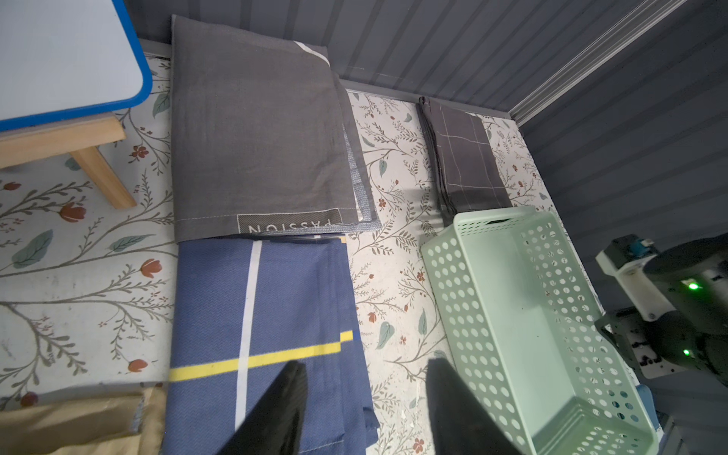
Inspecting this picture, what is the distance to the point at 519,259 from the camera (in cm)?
48.3

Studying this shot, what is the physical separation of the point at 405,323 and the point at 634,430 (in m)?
0.375

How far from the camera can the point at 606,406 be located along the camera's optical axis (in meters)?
0.392

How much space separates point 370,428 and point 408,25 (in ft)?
1.674

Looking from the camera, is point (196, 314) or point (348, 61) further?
point (348, 61)

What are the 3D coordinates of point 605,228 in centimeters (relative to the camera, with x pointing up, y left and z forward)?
(-0.3, -56.5, 59.2)

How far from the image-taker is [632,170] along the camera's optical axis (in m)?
0.545

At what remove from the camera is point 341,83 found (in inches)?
17.25

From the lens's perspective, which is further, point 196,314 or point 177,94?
point 177,94

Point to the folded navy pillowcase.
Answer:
(276, 295)

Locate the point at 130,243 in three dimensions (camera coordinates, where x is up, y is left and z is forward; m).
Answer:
(-0.014, 0.209, 0.228)

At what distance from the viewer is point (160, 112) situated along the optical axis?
277mm

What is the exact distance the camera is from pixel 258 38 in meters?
0.335

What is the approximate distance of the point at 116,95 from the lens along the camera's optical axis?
0.175m

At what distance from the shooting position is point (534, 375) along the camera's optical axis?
1.305ft

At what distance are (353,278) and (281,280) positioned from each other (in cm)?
9.2

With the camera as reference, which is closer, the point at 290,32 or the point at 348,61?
the point at 290,32

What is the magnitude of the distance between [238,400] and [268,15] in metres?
0.414
